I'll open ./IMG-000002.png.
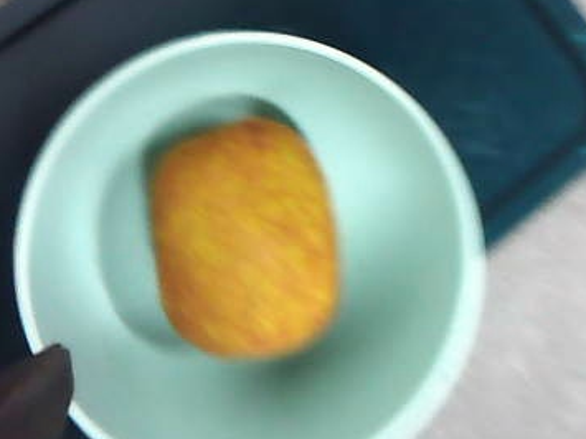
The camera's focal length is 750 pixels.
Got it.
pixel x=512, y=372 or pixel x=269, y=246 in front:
pixel x=269, y=246
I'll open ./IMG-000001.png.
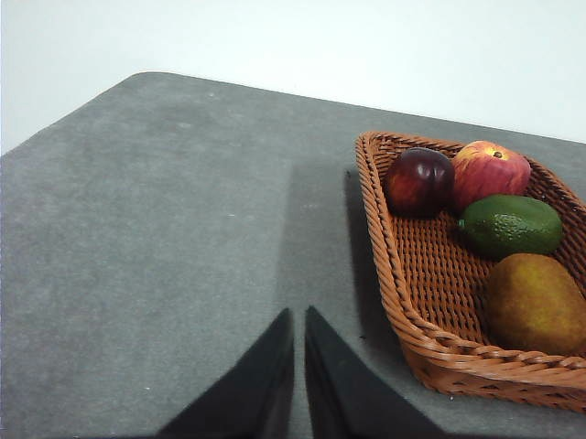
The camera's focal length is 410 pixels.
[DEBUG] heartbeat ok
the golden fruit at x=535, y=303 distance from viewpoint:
0.250 m
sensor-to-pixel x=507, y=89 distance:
0.691 m
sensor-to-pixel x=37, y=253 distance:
0.289 m
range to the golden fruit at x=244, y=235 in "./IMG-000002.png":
0.211 m
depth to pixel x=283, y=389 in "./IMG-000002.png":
0.235 m
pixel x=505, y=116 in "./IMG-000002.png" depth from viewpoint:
0.262 m
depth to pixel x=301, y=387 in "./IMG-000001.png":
0.234 m
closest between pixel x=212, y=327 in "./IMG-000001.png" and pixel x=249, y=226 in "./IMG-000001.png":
pixel x=212, y=327 in "./IMG-000001.png"
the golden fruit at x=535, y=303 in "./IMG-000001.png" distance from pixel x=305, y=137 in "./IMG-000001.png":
0.364 m
